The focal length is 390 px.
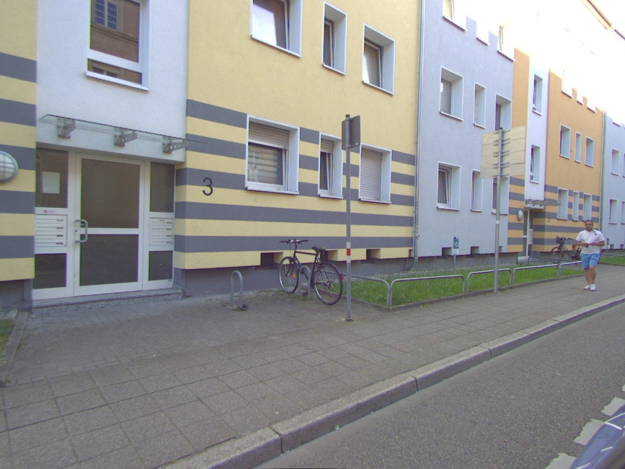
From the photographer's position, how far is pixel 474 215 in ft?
42.7

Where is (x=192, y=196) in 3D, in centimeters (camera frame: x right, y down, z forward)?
(-205, -62, 657)

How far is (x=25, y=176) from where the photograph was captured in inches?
197

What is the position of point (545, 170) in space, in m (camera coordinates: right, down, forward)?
(9.86, -2.59, 16.57)

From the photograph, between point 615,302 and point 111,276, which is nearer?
point 111,276

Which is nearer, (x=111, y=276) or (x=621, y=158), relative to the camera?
(x=111, y=276)

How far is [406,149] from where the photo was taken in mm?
10659

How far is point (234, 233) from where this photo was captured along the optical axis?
713cm

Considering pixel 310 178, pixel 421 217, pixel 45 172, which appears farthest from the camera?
pixel 421 217

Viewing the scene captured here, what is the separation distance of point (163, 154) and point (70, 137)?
1.31 metres

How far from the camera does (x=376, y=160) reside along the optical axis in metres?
10.3

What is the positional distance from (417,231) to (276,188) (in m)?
4.53

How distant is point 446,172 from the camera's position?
12.7 m

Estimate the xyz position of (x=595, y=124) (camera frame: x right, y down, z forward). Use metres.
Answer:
(14.58, -5.43, 20.18)

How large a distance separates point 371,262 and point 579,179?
48.4 ft

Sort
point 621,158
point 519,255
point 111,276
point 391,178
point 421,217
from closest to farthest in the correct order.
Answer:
point 111,276 < point 391,178 < point 421,217 < point 519,255 < point 621,158

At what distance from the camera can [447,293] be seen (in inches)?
307

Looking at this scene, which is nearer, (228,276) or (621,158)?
(228,276)

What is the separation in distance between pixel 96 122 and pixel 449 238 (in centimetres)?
1005

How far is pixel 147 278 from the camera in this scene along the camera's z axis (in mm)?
6552

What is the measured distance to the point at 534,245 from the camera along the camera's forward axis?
56.0 feet

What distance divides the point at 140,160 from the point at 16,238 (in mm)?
2134

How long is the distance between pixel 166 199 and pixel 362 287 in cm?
396
